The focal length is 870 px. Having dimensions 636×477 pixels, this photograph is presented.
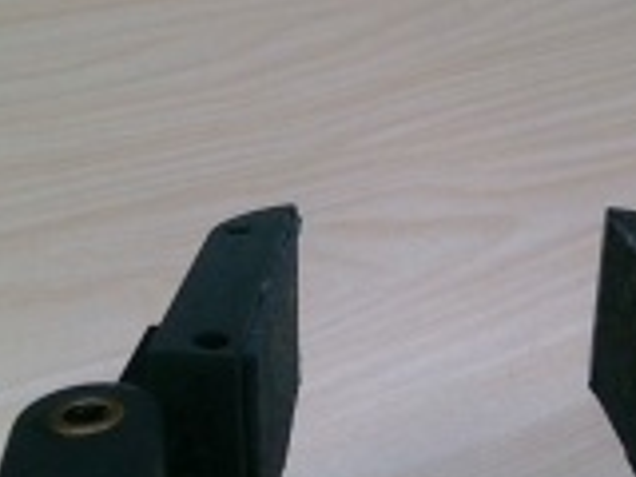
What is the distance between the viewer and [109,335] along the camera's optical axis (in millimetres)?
267

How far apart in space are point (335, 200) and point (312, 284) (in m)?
0.039

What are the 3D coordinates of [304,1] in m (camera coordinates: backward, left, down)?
(-0.390, 0.005, -0.104)

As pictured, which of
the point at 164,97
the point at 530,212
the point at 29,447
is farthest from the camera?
the point at 164,97

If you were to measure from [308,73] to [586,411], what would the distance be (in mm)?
178

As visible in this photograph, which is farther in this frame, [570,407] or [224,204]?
[224,204]

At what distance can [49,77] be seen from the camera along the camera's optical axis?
1.130ft

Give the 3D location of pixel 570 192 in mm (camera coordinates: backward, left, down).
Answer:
(-320, -96, -17)

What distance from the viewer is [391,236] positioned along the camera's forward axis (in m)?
0.301

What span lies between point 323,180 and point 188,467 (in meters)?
0.239

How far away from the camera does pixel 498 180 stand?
1.057 feet

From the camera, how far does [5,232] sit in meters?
0.292

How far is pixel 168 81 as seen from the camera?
1.139 feet

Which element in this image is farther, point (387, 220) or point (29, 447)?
point (387, 220)

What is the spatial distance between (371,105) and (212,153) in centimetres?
6.7

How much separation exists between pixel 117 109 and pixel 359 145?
9.2 centimetres

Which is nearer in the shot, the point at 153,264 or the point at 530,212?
the point at 153,264

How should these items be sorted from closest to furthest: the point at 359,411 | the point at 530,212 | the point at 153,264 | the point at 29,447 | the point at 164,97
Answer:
the point at 29,447
the point at 359,411
the point at 153,264
the point at 530,212
the point at 164,97

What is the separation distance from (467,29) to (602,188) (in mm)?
104

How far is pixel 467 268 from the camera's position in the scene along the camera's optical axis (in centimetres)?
29.3

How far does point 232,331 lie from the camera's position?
83 mm

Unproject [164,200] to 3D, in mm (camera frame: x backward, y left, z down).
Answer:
(-306, 52, -13)

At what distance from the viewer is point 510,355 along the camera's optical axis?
270 millimetres
